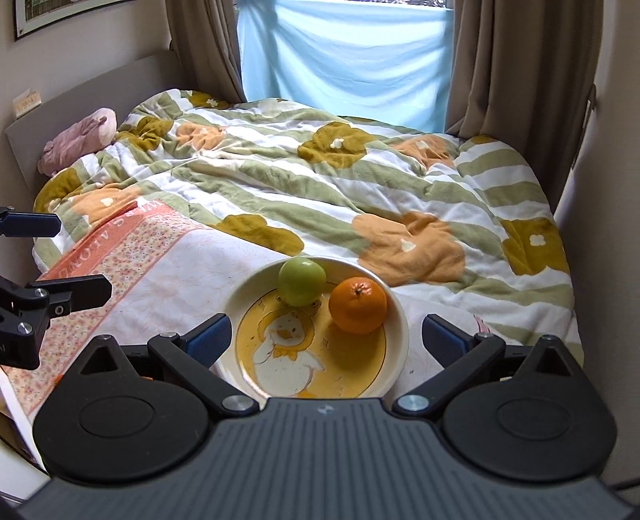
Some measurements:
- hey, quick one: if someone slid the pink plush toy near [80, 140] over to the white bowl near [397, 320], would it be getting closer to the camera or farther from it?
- closer
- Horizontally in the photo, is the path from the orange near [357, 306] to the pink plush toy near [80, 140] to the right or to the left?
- left
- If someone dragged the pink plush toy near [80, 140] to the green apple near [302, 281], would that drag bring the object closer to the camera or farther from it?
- closer
